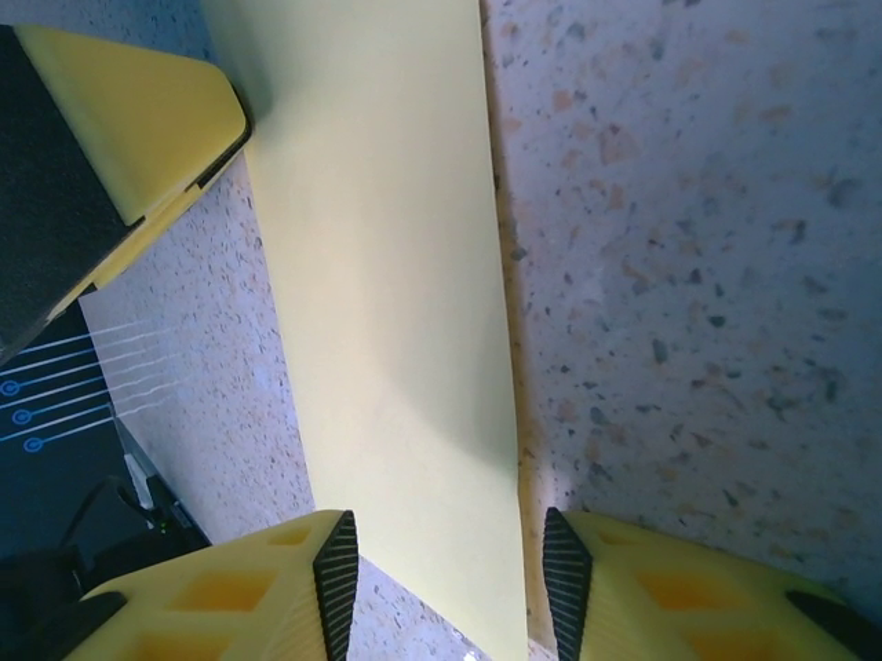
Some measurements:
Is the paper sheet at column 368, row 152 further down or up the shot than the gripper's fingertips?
up
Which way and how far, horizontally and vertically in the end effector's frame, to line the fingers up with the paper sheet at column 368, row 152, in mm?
left by 16 mm; up by 58 mm
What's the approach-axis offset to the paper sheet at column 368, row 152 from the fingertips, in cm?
approximately 4.3 cm
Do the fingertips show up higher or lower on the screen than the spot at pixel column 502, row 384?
lower
